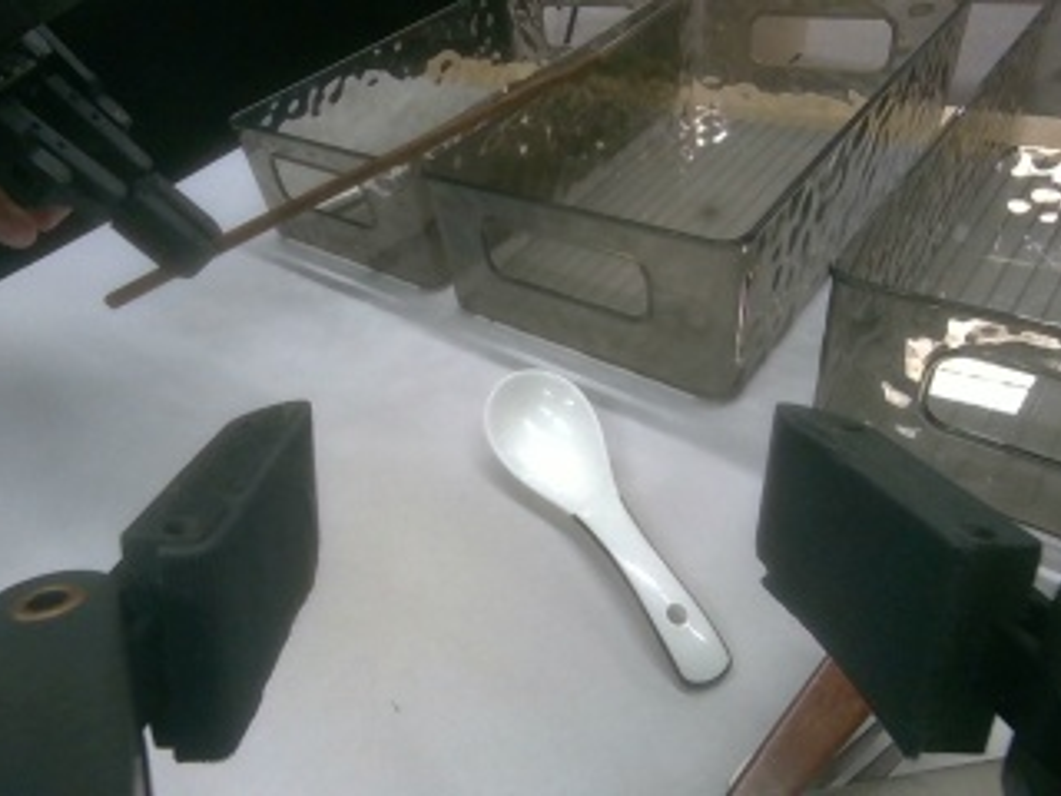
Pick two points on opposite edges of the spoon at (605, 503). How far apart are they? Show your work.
True size: about 12.4 cm
Edge pixels: (505, 383), (720, 640)
Size in pixels = sqrt((720 - 505)^2 + (640 - 383)^2) = 335 px
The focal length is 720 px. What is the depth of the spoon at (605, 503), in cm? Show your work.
Distance = focal length * true size / size in pixels = 720 * 12.4 / 335 = 26.7 cm
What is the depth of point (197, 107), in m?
1.070
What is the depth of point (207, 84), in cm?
106.5
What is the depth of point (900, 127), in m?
0.330
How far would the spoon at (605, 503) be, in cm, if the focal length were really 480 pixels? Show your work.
Distance = focal length * true size / size in pixels = 480 * 12.4 / 335 = 17.8 cm
